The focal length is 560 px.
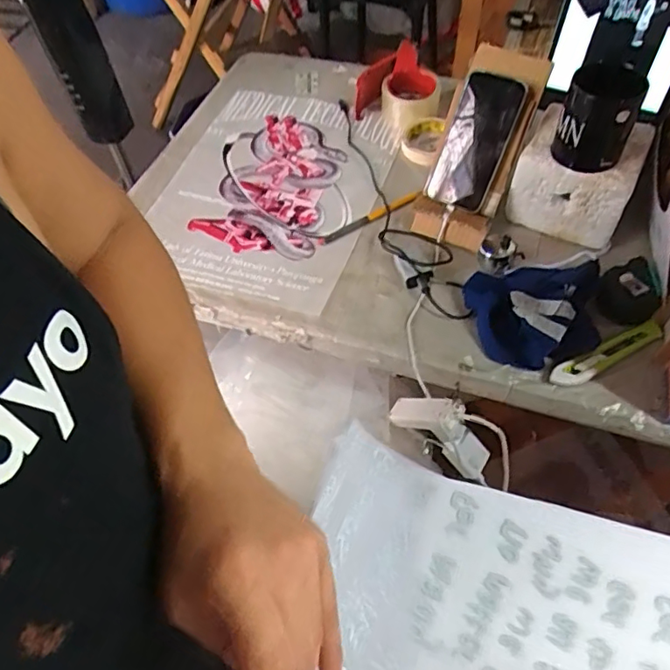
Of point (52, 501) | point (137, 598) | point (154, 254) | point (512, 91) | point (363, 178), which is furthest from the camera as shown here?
point (363, 178)

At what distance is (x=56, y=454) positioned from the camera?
0.220 meters

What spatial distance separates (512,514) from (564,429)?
107.1 centimetres

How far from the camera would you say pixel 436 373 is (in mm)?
686

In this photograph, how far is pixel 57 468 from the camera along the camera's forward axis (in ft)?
0.726

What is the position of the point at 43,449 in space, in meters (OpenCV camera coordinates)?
(-0.111, 0.043, 0.214)

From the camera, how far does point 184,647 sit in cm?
33.5

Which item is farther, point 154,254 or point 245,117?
point 245,117

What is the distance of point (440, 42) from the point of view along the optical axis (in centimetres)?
258.8

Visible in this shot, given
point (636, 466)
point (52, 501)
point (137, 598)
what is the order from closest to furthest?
point (52, 501)
point (137, 598)
point (636, 466)

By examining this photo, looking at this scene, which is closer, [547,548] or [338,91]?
[547,548]

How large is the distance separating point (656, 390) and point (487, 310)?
0.208 meters

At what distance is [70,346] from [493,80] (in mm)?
667

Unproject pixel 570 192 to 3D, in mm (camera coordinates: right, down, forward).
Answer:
(304, -183, 723)

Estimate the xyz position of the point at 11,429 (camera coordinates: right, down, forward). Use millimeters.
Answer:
(-116, 34, 201)

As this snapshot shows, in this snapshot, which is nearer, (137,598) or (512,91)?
(137,598)

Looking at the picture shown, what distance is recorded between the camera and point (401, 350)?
67.6 centimetres

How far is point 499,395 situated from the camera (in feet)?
2.204

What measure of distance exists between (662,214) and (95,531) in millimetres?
661

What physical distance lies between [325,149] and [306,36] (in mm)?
1858

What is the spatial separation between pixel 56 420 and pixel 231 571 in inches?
3.88

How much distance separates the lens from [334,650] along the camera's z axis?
0.298 meters

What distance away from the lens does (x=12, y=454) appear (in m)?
0.203
